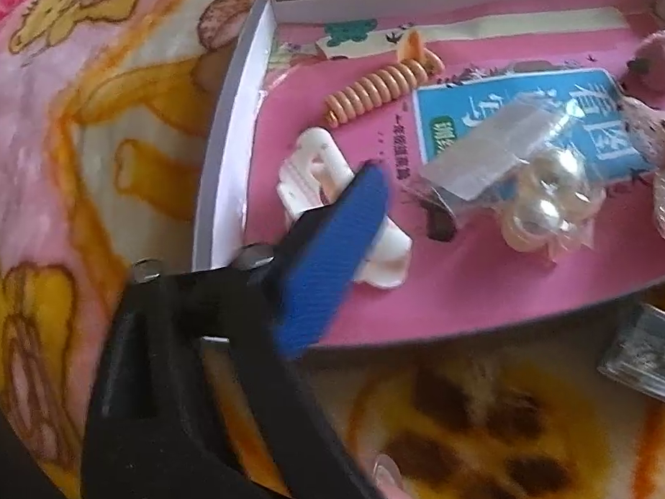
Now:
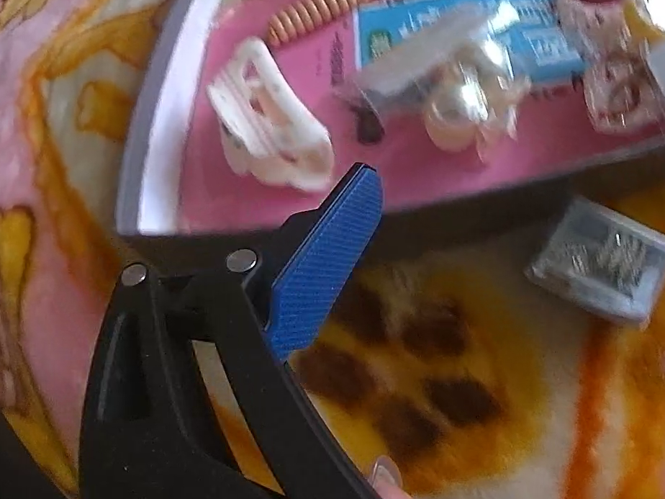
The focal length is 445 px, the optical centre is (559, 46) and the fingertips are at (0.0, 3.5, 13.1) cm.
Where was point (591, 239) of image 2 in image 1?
[656, 340]
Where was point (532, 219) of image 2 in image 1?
[602, 320]
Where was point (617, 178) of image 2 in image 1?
out of view
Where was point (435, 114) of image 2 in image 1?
[515, 224]
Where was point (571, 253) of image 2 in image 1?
[641, 354]
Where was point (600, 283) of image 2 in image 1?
[664, 377]
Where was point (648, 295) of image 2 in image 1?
out of view
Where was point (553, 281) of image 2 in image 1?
[624, 376]
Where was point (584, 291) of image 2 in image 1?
[650, 384]
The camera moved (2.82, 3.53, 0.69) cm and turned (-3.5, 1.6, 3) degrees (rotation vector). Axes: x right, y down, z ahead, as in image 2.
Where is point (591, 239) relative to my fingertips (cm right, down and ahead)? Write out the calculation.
Same point in image 1: (656, 340)
Lens distortion: too large to triangulate
Depth by eye ≈ 13.6 cm
Right of the camera ≈ 1.0 cm
Down from the camera ≈ 6.3 cm
From the fingertips = (right, down, depth) − fingertips = (1.0, 6.3, 13.6) − (0.0, 3.5, 13.1) = (1.0, 2.8, 0.5) cm
Between the fingers? no
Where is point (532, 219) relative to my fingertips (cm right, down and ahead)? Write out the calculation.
Same point in image 1: (602, 320)
Lens distortion: too large to triangulate
Depth by eye ≈ 15.3 cm
Right of the camera ≈ -1.0 cm
Down from the camera ≈ 6.3 cm
From the fingertips = (right, down, depth) − fingertips = (-1.0, 6.3, 15.3) − (0.0, 3.5, 13.1) = (-1.0, 2.8, 2.2) cm
Between the fingers? no
